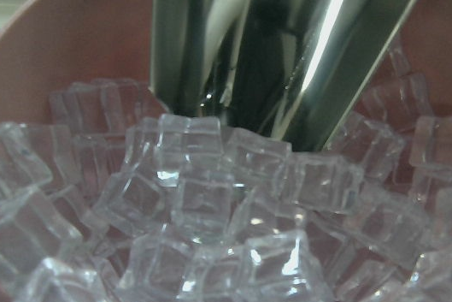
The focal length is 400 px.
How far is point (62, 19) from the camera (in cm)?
16.7
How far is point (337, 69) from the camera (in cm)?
14.4
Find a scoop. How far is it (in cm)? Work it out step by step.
Pixel: (270, 50)
Edges: (150, 62), (378, 62)
Apparent size = 378 - 150 = 228 px
Physical size ≈ 8.9 cm
Distance from the camera = focal length · physical size / apparent size = 400 · 8.9 / 228 = 15.6 cm
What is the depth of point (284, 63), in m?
0.15
